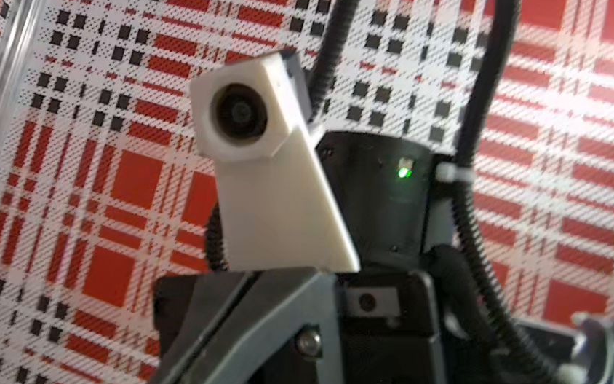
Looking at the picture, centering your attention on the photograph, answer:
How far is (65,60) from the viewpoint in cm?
70.2

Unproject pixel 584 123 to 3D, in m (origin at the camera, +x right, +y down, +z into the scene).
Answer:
(0.342, -0.089, 0.761)

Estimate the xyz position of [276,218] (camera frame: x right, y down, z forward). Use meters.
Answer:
(-0.014, 0.009, 0.198)

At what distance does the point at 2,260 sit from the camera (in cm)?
67.3

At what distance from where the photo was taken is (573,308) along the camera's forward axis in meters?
0.743

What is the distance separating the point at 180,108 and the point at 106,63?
5.51 inches

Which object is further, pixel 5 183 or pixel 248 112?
pixel 5 183

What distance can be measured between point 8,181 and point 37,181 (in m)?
0.050

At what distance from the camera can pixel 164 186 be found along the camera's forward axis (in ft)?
2.307

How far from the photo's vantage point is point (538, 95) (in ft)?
2.487

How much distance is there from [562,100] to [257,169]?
67.2 centimetres

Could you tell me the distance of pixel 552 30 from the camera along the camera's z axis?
76.6 cm

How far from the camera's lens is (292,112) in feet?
0.584

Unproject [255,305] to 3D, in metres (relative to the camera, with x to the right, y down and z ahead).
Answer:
(-0.016, 0.031, 0.149)

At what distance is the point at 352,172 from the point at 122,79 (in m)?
0.569

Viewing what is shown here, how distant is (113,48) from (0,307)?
414 millimetres

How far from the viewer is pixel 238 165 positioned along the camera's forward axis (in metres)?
0.192

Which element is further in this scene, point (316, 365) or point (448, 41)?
point (448, 41)

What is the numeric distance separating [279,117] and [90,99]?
62.8 cm

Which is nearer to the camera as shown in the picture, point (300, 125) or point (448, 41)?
point (300, 125)

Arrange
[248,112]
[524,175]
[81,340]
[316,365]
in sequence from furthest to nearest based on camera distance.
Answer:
[524,175]
[81,340]
[248,112]
[316,365]

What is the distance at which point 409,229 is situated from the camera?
0.252 m

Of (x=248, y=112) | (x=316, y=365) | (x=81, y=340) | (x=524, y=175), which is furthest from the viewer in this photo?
(x=524, y=175)
